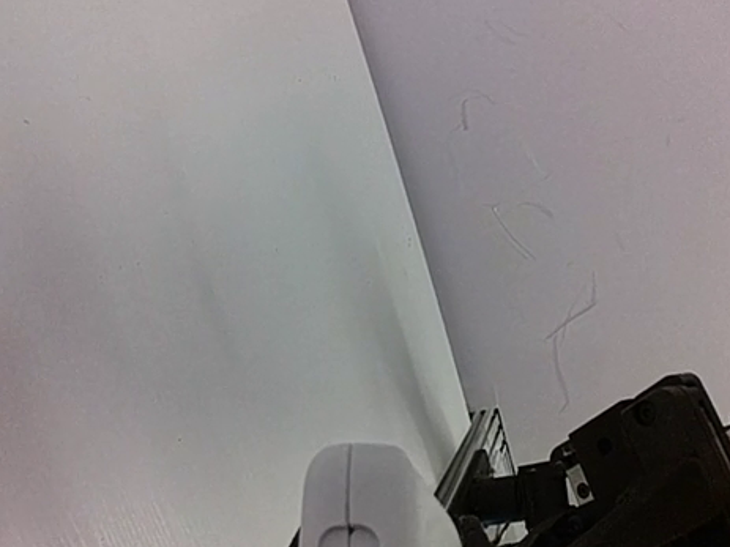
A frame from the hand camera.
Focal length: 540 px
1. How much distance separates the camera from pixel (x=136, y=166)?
About 31.1 cm.
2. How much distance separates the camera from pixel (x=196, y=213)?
About 35.3 cm.
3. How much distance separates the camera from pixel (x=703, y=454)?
About 12.5 cm.
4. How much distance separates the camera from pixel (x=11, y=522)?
About 18.2 cm.
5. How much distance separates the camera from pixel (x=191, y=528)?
About 27.3 cm.
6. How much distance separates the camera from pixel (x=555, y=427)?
About 77.0 cm.
